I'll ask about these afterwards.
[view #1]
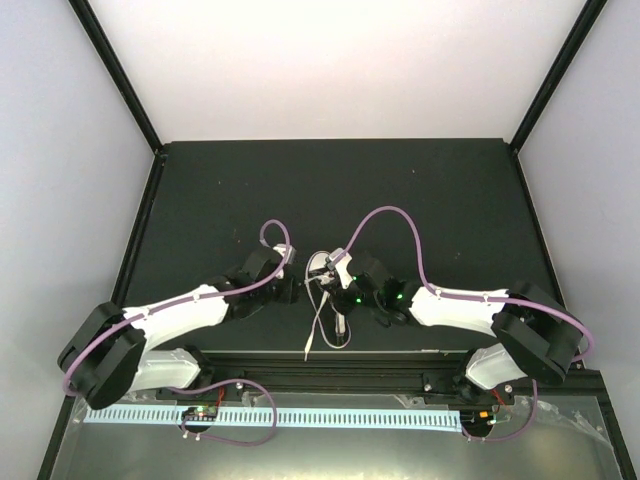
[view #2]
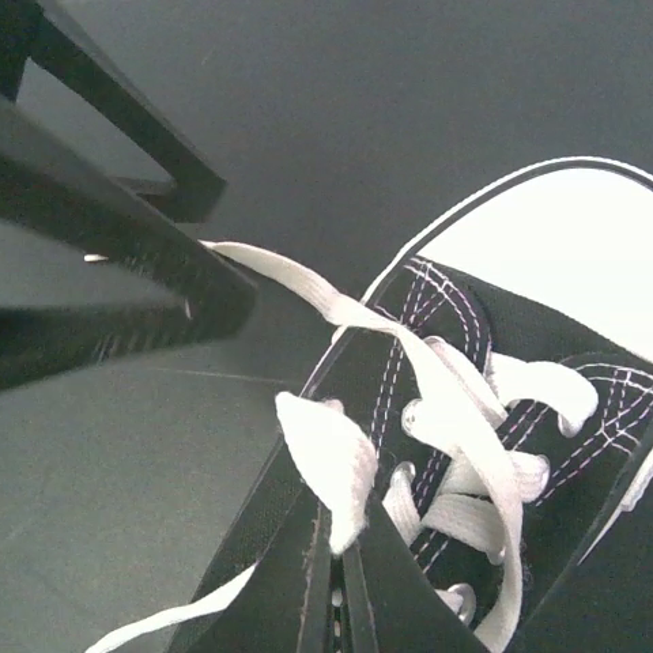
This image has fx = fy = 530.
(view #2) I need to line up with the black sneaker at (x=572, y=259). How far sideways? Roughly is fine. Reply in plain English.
For the black sneaker at (x=572, y=259): 60 mm right.
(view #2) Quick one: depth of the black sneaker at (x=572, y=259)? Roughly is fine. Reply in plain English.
Estimated at 135 mm.
